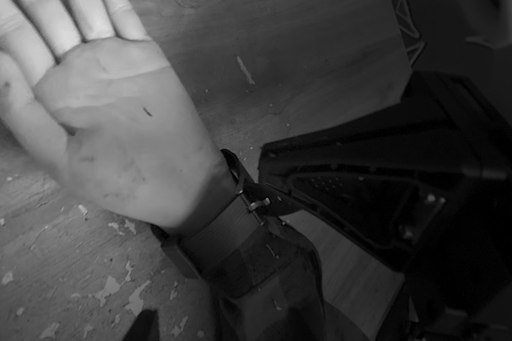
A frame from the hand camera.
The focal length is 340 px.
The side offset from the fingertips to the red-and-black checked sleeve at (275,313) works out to 3.2 cm to the right.
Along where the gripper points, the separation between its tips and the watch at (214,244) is 7.6 cm.
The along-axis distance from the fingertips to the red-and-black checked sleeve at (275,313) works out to 6.7 cm.
